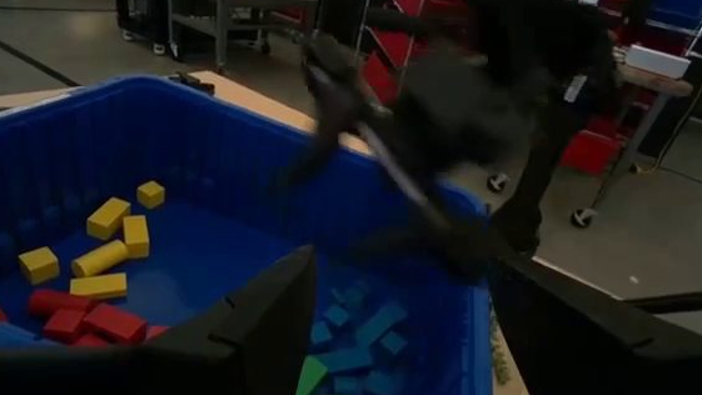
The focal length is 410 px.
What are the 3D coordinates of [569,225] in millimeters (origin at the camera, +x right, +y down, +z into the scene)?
(1395, 179, 2499)

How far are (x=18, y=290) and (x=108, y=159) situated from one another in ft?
0.672

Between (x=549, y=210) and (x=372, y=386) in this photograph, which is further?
(x=549, y=210)

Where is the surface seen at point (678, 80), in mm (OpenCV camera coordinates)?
(1724, -615, 2017)

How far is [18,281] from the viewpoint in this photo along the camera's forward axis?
1.697ft

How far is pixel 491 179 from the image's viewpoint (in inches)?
106.31

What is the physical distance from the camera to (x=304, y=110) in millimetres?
3089

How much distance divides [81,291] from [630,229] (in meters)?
3.060

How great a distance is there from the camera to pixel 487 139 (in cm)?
23.4

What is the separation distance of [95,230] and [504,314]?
2.117 ft

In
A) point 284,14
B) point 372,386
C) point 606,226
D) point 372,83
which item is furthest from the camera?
point 284,14

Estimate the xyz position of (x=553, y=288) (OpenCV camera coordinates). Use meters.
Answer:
(0.041, 0.018, 0.079)

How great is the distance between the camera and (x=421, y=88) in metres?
0.243

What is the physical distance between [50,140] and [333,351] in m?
0.443

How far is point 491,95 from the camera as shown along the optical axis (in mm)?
248

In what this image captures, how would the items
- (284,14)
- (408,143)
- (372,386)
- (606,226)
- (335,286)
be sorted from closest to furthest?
(408,143) → (372,386) → (335,286) → (606,226) → (284,14)

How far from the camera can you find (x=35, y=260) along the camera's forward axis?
20.25 inches

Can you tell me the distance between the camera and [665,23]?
3.320 m

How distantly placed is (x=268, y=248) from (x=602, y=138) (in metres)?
2.506

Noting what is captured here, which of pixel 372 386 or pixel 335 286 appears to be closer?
pixel 372 386

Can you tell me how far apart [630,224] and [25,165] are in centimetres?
318.1

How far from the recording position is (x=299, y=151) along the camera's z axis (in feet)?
2.000

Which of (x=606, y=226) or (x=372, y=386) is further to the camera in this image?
(x=606, y=226)
